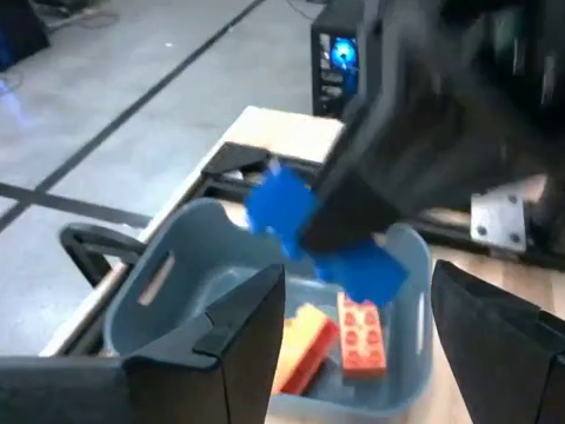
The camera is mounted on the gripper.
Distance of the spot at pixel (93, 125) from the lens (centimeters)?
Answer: Depth: 222.0 centimeters.
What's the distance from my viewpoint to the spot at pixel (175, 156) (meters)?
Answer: About 1.954 meters from the camera.
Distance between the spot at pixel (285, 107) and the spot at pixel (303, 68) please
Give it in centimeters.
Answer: About 51.3 centimeters.
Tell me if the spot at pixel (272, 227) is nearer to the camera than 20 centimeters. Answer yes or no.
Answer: Yes.
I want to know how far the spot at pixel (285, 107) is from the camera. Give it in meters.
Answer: It's roughly 2.202 meters from the lens.
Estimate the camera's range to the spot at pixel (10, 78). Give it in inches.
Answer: Roughly 106.5 inches.
